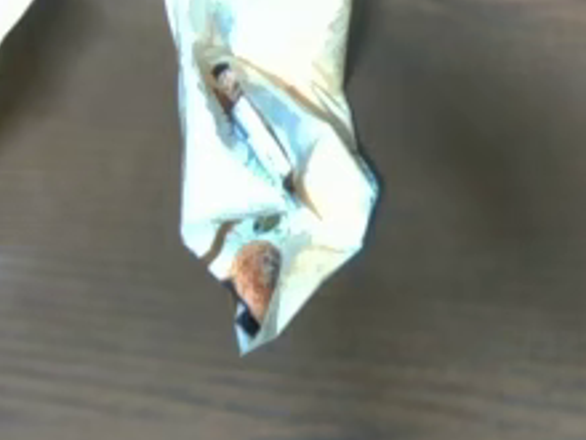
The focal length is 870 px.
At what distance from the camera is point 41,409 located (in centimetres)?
33.7

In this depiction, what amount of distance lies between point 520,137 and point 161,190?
145 mm

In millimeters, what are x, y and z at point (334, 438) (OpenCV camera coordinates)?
(15, 80, 320)

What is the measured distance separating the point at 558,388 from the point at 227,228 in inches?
5.31

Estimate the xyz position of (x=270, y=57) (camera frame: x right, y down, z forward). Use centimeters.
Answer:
(-0.6, -5.7, 32.5)

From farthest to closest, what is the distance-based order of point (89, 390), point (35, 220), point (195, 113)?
point (35, 220), point (89, 390), point (195, 113)

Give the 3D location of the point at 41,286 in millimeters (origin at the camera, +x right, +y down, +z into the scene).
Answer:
(-91, 26, 353)

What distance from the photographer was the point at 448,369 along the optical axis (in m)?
0.323

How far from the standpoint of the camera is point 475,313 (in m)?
0.329

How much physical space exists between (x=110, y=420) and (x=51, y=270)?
0.062 m

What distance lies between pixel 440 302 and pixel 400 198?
46mm

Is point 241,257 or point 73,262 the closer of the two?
point 241,257

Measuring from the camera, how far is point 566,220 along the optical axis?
13.32 inches

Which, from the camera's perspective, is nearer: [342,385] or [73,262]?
[342,385]

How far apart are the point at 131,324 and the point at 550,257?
0.529 ft

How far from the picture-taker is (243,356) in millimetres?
334

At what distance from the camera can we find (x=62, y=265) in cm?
35.5

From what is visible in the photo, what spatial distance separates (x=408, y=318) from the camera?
0.332m

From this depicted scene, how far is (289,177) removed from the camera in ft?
1.013

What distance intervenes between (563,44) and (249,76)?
0.141 m

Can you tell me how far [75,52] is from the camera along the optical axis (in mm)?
388

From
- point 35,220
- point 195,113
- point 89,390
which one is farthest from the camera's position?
point 35,220

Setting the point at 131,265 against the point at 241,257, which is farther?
the point at 131,265
